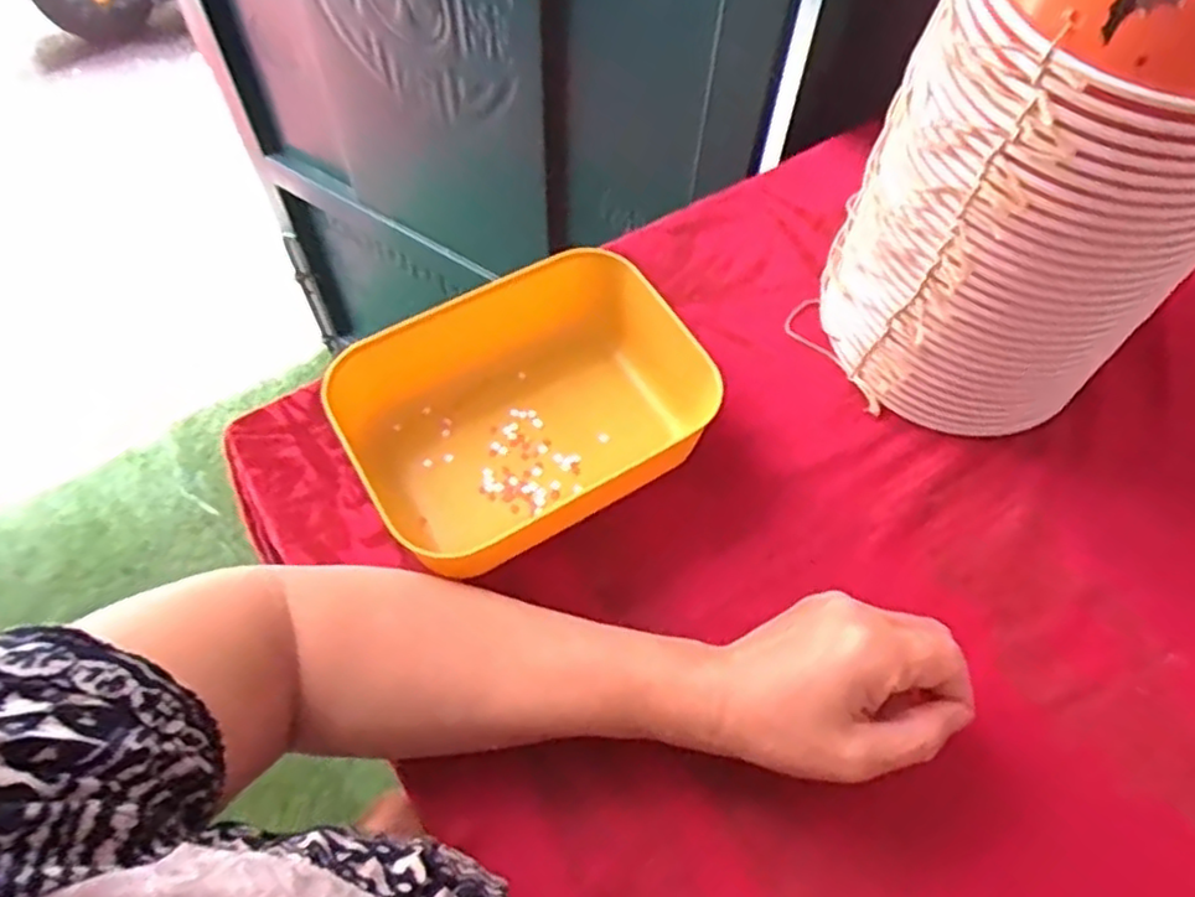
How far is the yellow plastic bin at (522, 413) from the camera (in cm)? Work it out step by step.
Edges: (364, 488), (678, 318)
Physical size ≈ 20.3 cm
Apparent size = √((678 − 364)² + (488 − 318)²) = 357 px
Focal length ≈ 810 px
Distance from the camera = focal length × physical size ÷ apparent size = 810 × 20.3 ÷ 357 = 46.1 cm
